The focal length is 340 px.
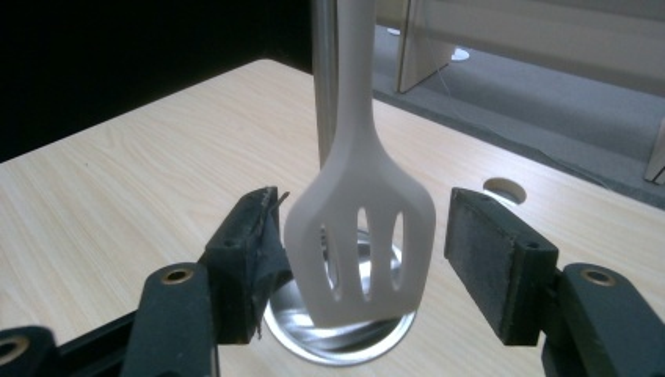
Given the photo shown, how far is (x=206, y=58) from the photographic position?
0.840 meters

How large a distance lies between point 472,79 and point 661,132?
1.042 m

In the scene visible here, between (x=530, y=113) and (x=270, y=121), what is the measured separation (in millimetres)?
1988

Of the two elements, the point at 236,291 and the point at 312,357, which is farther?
the point at 312,357

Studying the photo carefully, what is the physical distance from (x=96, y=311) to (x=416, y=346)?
11.29 inches

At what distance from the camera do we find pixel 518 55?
1.601 m

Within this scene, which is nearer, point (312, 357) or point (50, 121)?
point (312, 357)

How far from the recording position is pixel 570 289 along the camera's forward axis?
2.47 inches

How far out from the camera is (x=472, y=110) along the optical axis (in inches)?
80.06

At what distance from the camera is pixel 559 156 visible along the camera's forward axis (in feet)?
5.676

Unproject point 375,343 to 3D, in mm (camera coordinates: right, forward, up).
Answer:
(37, 284, -130)

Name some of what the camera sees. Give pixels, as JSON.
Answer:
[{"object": "pole", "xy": [325, 77]}, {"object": "blade", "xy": [380, 236]}]

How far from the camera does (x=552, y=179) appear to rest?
1.468 ft

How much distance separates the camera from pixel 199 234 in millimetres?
372

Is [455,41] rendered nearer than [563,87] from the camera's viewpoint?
Yes

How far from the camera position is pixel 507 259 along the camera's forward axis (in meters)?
0.074

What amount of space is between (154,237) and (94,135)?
25.3 centimetres

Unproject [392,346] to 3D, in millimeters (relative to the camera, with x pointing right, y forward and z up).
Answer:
(51, 283, -132)
